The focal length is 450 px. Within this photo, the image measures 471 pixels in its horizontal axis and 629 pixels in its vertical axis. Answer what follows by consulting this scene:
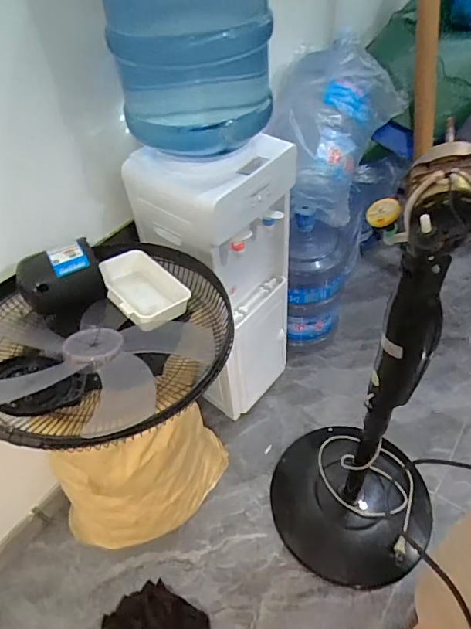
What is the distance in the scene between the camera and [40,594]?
41.45 inches

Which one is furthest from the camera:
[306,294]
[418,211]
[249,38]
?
[306,294]

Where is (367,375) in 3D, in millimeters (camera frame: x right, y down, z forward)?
(428, 197, 1450)

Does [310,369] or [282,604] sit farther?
[310,369]

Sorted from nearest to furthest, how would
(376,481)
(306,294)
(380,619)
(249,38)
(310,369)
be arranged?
(249,38), (380,619), (376,481), (306,294), (310,369)

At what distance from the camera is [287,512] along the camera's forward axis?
121.1cm

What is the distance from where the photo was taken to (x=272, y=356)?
1325mm

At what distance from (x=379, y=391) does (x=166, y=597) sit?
707 mm

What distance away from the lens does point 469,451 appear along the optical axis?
1238 millimetres

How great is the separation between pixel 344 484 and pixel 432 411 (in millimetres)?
385

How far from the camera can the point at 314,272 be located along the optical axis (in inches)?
47.73

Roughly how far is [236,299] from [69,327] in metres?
0.453

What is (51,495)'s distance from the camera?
45.27 inches

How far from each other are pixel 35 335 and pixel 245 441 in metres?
0.735

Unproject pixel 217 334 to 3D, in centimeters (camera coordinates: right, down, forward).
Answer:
(-3.1, 3.5, 76.1)

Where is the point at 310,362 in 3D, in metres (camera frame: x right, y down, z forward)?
(0.243, 0.155, 1.454)

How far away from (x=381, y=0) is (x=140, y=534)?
208.1 cm

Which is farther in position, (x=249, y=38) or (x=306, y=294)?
(x=306, y=294)

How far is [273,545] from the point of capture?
110.0cm

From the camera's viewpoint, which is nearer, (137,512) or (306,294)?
(137,512)

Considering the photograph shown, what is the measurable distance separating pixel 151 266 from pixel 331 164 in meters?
0.568

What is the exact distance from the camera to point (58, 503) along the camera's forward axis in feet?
3.798

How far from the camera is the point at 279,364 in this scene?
4.431 feet
